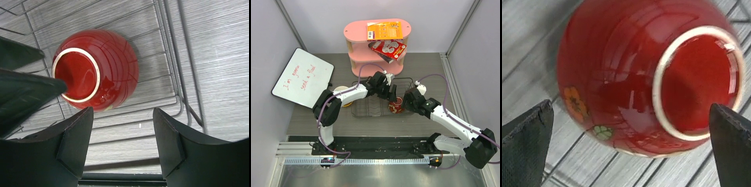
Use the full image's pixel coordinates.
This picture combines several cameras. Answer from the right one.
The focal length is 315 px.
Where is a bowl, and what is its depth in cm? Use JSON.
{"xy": [624, 67], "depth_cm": 14.8}
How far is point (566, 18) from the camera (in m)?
0.20
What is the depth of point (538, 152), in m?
0.12
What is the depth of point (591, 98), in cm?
16.0
